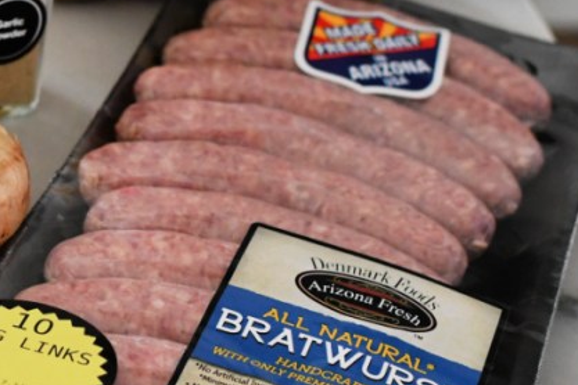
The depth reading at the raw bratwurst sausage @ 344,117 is 919 millimeters.
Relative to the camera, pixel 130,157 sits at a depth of 870 millimeters.
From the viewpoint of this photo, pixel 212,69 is 928 millimeters away.
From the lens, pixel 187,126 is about 892 millimeters away.
